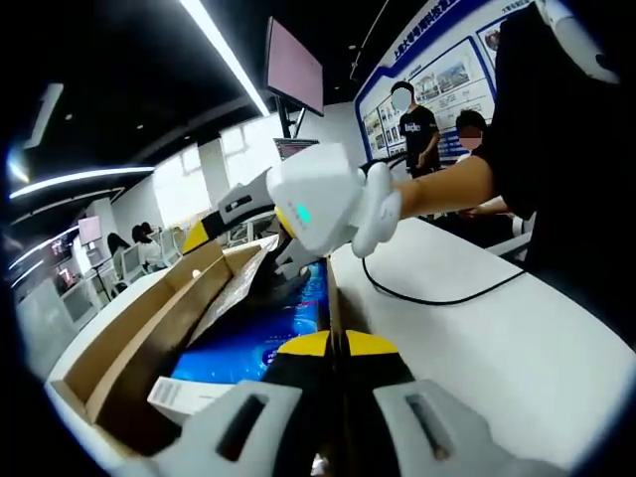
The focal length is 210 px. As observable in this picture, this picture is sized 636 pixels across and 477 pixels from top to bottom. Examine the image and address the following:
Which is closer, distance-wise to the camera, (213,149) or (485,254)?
(485,254)

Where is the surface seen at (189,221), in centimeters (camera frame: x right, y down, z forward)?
(-321.0, -46.7, 397.0)

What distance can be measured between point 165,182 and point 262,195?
5.273m

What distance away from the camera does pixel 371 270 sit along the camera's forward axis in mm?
335

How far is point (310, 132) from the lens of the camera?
383.6 centimetres

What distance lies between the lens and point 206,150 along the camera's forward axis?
3665mm

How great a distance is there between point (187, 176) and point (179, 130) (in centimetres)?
118.9

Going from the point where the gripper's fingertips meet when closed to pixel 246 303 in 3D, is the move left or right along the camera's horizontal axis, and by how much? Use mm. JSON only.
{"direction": "left", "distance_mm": 82}

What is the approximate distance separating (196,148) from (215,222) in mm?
4888

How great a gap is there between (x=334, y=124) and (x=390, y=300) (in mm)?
4378

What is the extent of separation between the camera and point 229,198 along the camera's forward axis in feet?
0.545

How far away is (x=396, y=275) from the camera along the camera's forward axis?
0.302 meters

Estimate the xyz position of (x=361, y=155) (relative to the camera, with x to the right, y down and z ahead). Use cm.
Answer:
(65.3, -181.2, 411.7)

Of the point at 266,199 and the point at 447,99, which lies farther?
the point at 447,99

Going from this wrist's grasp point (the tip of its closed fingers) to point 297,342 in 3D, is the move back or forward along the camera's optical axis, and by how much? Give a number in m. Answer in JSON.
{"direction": "back", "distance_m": 0.029}

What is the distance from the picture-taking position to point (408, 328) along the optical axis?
0.196m

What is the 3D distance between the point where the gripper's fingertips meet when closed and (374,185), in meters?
0.091

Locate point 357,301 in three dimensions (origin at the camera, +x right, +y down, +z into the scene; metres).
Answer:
(0.036, 0.079, 0.267)

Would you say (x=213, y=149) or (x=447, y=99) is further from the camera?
(x=213, y=149)

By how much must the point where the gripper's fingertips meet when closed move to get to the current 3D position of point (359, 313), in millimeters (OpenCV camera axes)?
(38, 37, 119)

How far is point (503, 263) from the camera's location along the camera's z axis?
23.2cm

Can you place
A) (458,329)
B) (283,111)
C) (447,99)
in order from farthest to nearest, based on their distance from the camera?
(447,99), (283,111), (458,329)

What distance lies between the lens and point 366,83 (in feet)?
8.827

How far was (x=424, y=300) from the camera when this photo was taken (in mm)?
222

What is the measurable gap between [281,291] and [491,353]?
213 millimetres

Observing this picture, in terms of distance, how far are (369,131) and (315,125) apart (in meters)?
1.096

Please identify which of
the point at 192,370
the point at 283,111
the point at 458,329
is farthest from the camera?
the point at 283,111
